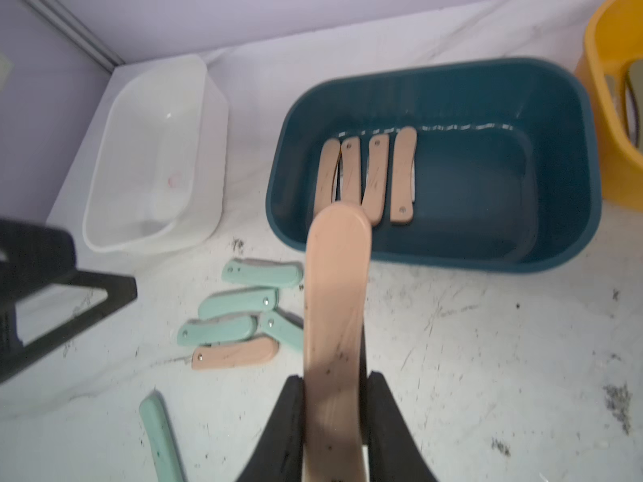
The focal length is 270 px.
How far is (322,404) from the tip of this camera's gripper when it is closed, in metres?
0.012

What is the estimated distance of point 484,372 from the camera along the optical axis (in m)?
0.214

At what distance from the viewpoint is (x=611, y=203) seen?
213mm

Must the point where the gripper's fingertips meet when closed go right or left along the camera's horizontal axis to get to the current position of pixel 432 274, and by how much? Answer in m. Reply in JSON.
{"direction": "right", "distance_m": 0.098}

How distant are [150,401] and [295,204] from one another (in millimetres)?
250

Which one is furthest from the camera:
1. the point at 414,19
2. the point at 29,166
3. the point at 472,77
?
the point at 29,166

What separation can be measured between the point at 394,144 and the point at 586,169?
0.157 m

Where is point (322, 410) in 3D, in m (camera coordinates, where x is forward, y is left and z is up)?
(0.084, -0.001, -0.049)

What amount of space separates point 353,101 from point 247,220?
0.583ft

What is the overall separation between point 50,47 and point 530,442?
0.829 meters

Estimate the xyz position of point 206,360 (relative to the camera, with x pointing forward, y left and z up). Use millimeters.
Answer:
(292, 120, -117)

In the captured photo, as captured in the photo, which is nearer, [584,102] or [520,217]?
[584,102]

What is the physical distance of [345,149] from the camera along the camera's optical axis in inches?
11.93

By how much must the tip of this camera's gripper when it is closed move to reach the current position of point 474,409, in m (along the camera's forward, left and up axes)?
(0.114, -0.116, -0.074)

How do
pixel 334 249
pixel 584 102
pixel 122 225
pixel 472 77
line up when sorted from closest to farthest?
1. pixel 334 249
2. pixel 584 102
3. pixel 472 77
4. pixel 122 225

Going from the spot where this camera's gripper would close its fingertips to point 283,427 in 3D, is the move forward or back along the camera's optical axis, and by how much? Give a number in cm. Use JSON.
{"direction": "back", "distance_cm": 2.5}

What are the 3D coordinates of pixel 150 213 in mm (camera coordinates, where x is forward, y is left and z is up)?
(403, 247, 38)

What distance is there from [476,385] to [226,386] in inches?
9.29

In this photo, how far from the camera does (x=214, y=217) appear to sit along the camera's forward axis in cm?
33.4

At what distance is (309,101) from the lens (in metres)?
0.276

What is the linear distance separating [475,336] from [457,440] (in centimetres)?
7.5

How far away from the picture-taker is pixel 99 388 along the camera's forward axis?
340 millimetres

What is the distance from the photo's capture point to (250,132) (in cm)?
38.2

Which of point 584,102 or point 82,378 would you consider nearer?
point 584,102

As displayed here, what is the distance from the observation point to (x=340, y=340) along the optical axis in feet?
0.297

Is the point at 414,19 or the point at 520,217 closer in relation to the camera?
the point at 520,217

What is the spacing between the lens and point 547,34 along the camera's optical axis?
274 mm
